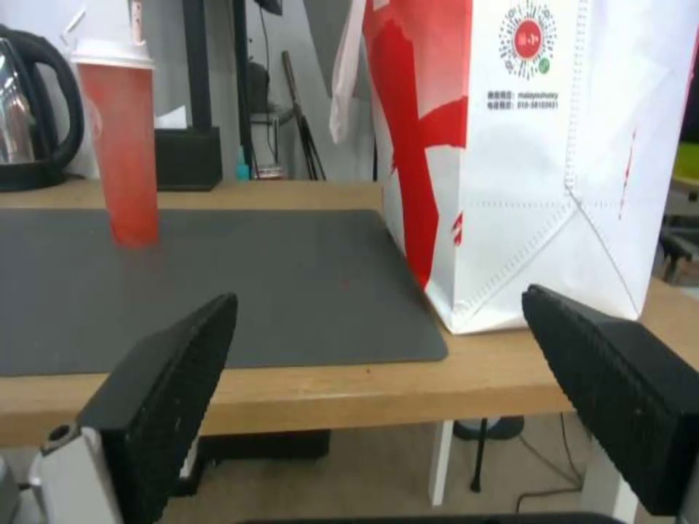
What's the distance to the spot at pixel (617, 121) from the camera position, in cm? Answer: roughly 28.9 centimeters
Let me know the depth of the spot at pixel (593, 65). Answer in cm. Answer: roughly 27.9 centimeters
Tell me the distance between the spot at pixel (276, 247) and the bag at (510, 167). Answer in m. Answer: roughly 0.309 meters
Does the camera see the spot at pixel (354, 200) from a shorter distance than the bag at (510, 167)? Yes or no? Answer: no
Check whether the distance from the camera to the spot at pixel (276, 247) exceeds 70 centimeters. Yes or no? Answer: no
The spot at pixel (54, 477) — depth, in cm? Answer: roughly 6.0 centimeters
